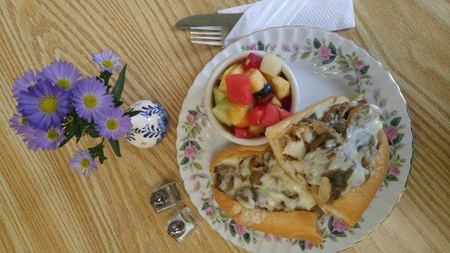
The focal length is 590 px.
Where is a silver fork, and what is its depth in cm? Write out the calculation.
Position in the image: (209, 34)
Edges: (190, 36), (229, 33)
Size in pixels = √((229 − 190)² + (36 − 33)²) = 39 px
True size ≈ 4.6 cm
Distance from the camera = focal length × true size / size in pixels = 590 × 4.6 / 39 = 69.6 cm
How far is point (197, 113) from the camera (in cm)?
71.3
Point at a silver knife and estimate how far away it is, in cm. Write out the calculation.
Position in the image: (208, 20)
Edges: (175, 24), (240, 17)
Size in pixels = √((240 − 175)² + (24 − 17)²) = 65 px
True size ≈ 7.8 cm
Distance from the camera = focal length × true size / size in pixels = 590 × 7.8 / 65 = 70.8 cm
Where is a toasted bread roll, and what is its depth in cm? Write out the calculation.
Position in the image: (334, 153)
Edges: (301, 111), (369, 203)
Size in pixels = √((369 − 301)² + (203 − 111)²) = 114 px
True size ≈ 12.2 cm
Distance from the camera = focal length × true size / size in pixels = 590 × 12.2 / 114 = 63.1 cm
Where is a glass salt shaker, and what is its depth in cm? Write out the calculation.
Position in the image: (181, 224)
Edges: (170, 236), (193, 212)
Size in pixels = √((193 − 170)² + (236 − 212)²) = 33 px
True size ≈ 3.9 cm
Distance from the camera = focal length × true size / size in pixels = 590 × 3.9 / 33 = 69.7 cm
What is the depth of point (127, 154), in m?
0.730
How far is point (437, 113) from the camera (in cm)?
68.9
